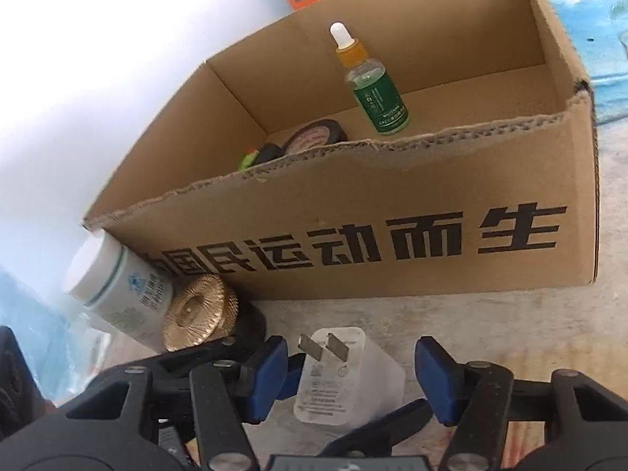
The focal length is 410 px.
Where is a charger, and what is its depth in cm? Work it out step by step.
Pixel: (343, 378)
Endpoints: (346, 430), (354, 326)
Size in the image = sqrt((354 - 346)**2 + (430 - 326)**2) = 104 px
True size ~ 3.8 cm
Distance = focal length * true size / size in the image = 410 * 3.8 / 104 = 15.0 cm
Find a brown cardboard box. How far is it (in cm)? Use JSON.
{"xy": [398, 239], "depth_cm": 17.0}
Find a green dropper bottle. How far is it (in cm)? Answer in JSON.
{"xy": [373, 83], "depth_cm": 28.1}
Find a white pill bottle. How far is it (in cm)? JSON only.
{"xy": [119, 287], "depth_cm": 22.5}
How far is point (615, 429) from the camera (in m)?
0.057
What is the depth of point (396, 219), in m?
0.157
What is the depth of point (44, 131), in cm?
69.5
